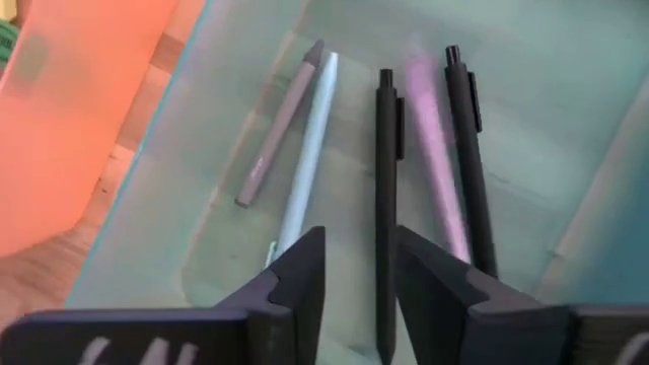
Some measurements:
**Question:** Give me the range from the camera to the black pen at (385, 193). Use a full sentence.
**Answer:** The camera sees the black pen at (385, 193) at a depth of 15.8 cm.

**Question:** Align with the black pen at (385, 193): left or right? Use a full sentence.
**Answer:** To grasp the black pen at (385, 193), the jaws have to slide right.

